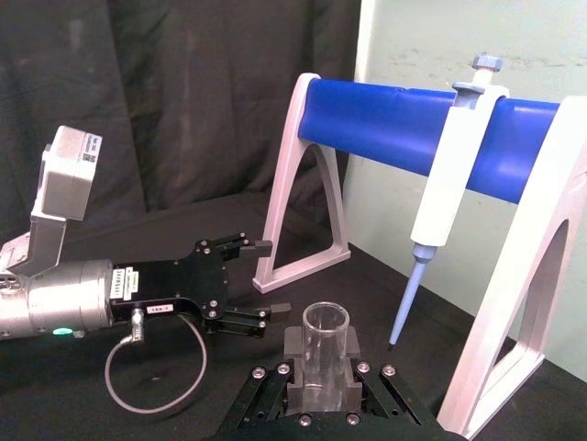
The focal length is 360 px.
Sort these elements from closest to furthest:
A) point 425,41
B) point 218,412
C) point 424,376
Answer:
1. point 218,412
2. point 424,376
3. point 425,41

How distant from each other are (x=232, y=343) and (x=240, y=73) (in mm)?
519

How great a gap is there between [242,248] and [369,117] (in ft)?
0.594

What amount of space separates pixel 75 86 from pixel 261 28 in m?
0.346

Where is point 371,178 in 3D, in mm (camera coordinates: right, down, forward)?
(203, -111, 939)

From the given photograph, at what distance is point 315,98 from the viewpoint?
1.339 feet

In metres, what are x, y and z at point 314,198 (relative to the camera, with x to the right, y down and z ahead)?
(0.055, -0.057, 0.929)

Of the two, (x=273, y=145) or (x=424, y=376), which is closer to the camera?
(x=424, y=376)

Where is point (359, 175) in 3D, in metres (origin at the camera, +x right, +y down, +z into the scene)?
(0.178, -0.124, 0.971)

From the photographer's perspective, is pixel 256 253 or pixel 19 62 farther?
pixel 19 62

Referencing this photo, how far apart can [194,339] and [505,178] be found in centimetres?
35.1

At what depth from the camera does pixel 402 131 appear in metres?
0.322

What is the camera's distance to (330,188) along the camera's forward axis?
0.516 meters

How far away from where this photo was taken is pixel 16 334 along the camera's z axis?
0.269 m

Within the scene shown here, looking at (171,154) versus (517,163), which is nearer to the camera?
(517,163)

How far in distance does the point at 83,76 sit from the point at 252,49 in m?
0.303

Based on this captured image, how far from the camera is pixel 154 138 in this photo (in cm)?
67.3

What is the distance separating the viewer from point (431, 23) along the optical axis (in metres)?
0.703

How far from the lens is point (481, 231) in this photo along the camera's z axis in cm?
72.6

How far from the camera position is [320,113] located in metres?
0.403

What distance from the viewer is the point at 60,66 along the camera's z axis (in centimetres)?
55.6

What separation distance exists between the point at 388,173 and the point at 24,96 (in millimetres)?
733

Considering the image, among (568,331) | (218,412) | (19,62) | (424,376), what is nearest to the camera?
(218,412)
